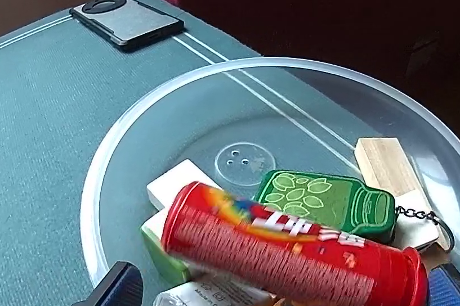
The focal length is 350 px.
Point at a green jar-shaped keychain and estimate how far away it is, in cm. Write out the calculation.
Pixel: (321, 202)
Opposite edges: (262, 180), (396, 218)
Span in pixels = √((396 − 262)² + (218 − 180)²) = 139 px
True span ≈ 6.4 cm
Depth = focal length × true span ÷ span in pixels = 350 × 6.4 ÷ 139 = 16.1 cm
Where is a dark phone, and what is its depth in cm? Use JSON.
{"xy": [127, 22], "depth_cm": 32.2}
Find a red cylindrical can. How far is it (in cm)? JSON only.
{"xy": [299, 250], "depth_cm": 11.2}
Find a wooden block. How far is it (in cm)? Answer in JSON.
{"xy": [389, 160], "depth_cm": 21.5}
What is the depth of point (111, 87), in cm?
25.6
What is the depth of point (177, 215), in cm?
11.4
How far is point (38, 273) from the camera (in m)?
0.145
